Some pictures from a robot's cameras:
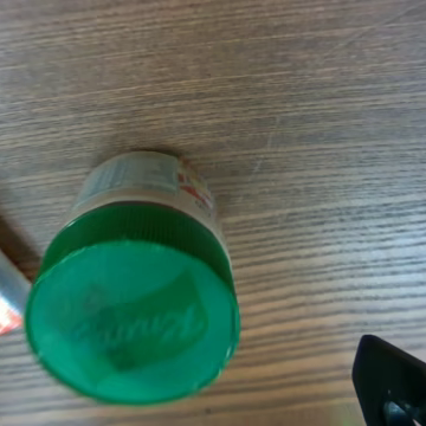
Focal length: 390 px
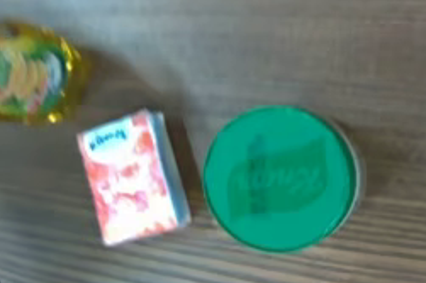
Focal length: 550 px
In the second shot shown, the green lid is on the right.
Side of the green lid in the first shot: left.
